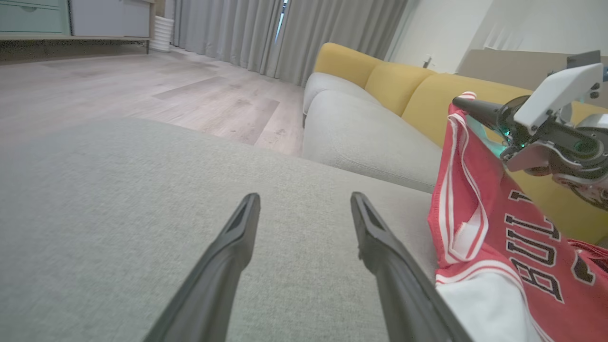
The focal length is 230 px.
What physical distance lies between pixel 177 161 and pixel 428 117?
133.0cm

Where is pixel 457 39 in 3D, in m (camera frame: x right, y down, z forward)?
(1.148, -1.078, 1.695)

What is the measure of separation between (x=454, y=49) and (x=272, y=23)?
7.543 feet

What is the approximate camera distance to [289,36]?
10.137 feet

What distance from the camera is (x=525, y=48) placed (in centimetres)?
143.7

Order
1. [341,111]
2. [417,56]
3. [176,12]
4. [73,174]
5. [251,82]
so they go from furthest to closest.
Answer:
[176,12]
[251,82]
[417,56]
[341,111]
[73,174]

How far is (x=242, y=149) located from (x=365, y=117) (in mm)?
698

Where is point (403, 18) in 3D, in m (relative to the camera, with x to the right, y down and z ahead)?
(1.253, -2.068, 2.857)

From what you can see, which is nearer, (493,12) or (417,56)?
(493,12)

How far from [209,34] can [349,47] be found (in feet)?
6.21

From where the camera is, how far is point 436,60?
6.256 ft

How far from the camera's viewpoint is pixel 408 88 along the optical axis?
1.56 meters

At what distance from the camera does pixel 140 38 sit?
2.08 metres

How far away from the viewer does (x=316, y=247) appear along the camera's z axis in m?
0.23

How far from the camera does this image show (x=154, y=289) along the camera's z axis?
0.15m

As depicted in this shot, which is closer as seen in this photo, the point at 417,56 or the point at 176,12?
the point at 417,56

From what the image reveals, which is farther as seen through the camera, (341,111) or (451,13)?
(451,13)

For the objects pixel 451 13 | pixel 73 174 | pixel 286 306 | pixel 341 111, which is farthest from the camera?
pixel 451 13

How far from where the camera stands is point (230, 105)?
1702 mm

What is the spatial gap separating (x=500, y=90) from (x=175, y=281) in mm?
1218

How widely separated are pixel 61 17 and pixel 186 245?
215.0 cm

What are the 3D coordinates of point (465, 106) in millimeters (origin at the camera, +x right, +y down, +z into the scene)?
(215, -101, 305)

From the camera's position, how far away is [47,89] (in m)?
1.07
